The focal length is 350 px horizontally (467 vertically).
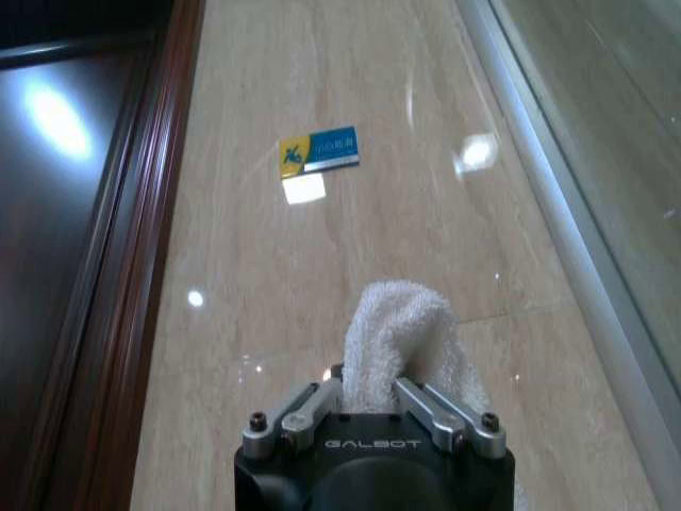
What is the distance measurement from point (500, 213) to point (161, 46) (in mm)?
877

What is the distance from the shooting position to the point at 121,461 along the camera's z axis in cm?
34.3

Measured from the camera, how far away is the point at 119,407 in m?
0.37

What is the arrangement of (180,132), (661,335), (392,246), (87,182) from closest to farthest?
(661,335)
(392,246)
(180,132)
(87,182)

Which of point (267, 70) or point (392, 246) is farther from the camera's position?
point (267, 70)

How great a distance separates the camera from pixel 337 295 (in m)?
0.42

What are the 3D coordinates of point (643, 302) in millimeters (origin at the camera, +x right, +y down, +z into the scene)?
(282, 31, 323)

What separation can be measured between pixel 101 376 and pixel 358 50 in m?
0.54

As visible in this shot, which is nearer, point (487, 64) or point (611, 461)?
point (611, 461)

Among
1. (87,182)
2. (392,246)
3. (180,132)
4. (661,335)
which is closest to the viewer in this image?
(661,335)

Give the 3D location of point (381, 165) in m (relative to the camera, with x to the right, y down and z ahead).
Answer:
(0.056, -0.103, 0.507)

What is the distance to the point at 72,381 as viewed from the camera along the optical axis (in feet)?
1.68

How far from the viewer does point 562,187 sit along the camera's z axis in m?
0.41

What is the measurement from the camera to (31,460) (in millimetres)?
468

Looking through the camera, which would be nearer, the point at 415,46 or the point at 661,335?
the point at 661,335

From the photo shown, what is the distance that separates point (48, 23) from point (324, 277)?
104.1cm

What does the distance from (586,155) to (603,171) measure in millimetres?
23

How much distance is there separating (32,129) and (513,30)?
1.00m

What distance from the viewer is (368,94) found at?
1.884ft

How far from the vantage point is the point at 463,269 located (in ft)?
1.37

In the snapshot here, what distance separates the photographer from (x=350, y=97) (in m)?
0.57

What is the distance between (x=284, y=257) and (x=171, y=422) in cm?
19.2

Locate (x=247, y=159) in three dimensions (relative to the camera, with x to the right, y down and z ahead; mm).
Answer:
(-150, -118, 541)
